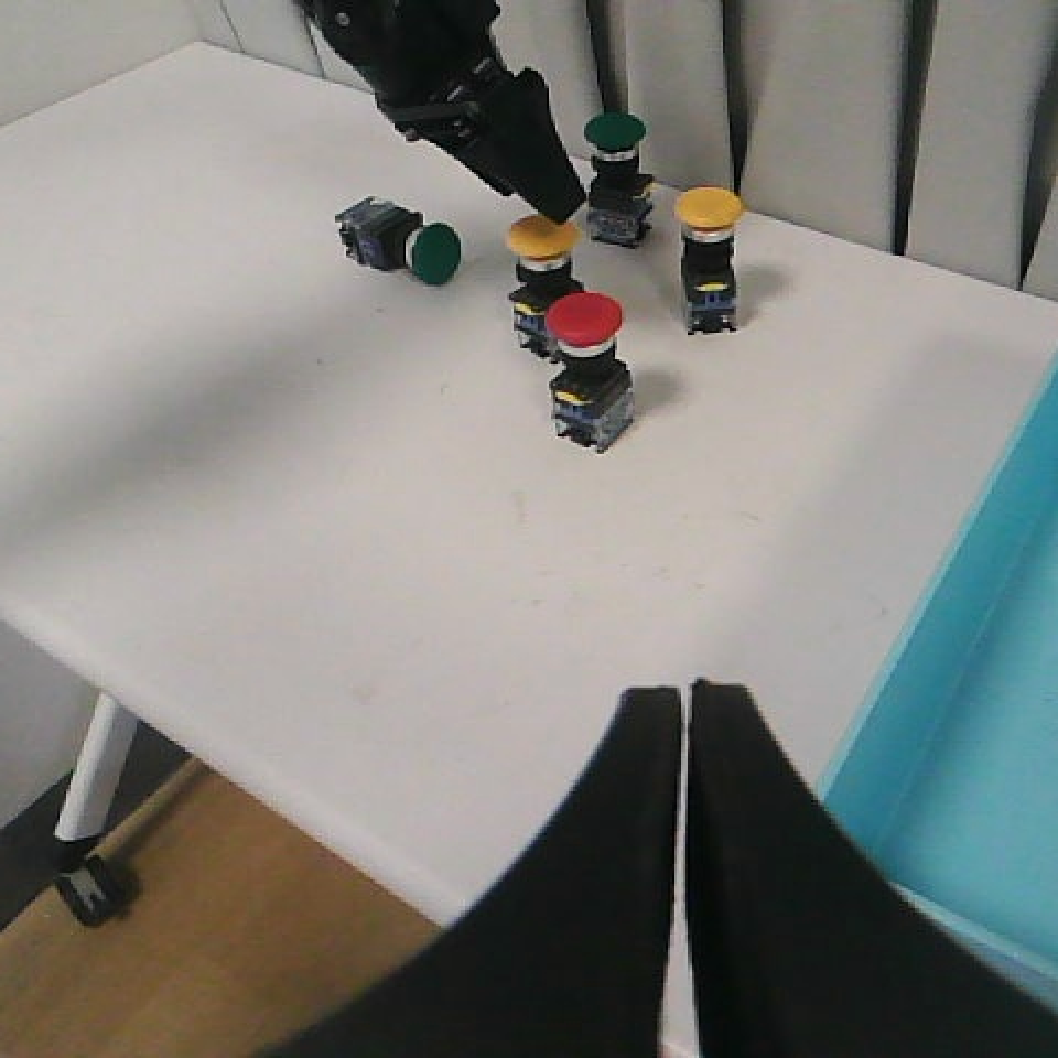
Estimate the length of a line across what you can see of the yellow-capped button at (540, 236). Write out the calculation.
Real size ~ 3.8 cm
Edges: (508, 236), (578, 236)
Size in pixels = 578 - 508 = 70 px
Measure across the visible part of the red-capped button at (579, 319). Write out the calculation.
Real size ~ 3.7 cm
Edges: (547, 319), (622, 319)
Size in pixels = 622 - 547 = 75 px
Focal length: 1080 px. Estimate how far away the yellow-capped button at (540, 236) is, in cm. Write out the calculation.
Distance = focal length * real size / size in pixels = 1080 * 3.8 / 70 = 58.6 cm
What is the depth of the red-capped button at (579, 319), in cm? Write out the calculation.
Distance = focal length * real size / size in pixels = 1080 * 3.7 / 75 = 53.3 cm
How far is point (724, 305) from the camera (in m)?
0.640
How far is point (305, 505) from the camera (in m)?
0.556
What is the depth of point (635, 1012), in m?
0.060
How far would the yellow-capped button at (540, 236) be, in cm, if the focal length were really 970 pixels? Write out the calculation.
Distance = focal length * real size / size in pixels = 970 * 3.8 / 70 = 52.7 cm
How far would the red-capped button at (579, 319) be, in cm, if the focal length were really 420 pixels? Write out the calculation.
Distance = focal length * real size / size in pixels = 420 * 3.7 / 75 = 20.7 cm
